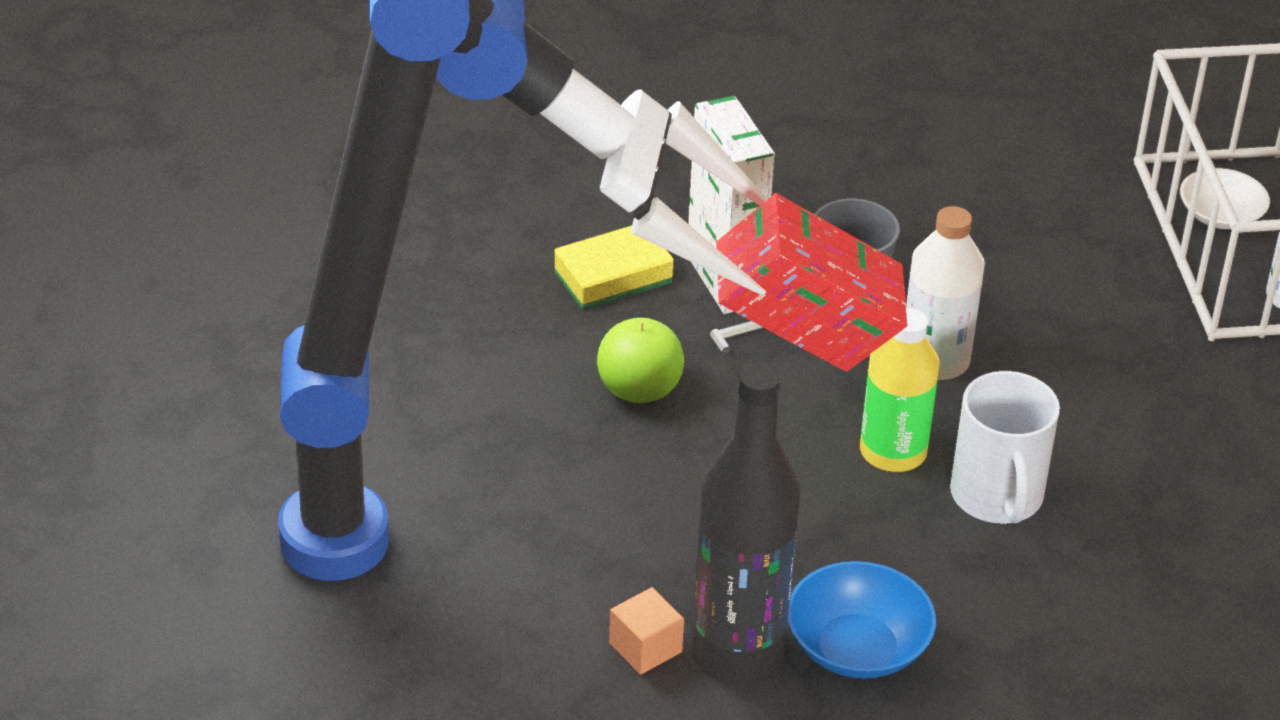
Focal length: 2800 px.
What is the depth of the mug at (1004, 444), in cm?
237.6
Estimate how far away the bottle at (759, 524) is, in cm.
216.5
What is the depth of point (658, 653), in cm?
224.4
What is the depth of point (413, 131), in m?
2.035
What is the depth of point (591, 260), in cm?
258.4
